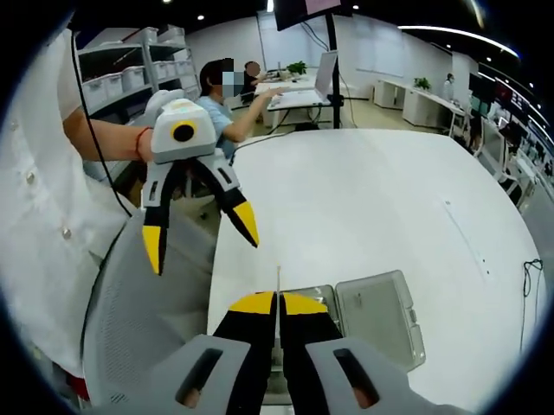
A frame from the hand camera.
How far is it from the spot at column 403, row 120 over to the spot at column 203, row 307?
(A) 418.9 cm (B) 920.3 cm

A

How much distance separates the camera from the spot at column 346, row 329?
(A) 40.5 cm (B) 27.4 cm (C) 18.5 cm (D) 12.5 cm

C

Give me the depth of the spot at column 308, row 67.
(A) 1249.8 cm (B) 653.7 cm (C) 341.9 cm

C

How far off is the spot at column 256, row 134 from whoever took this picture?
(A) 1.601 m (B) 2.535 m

B

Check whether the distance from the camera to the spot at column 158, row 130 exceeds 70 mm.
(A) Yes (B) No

A

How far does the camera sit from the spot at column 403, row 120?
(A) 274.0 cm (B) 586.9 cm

A

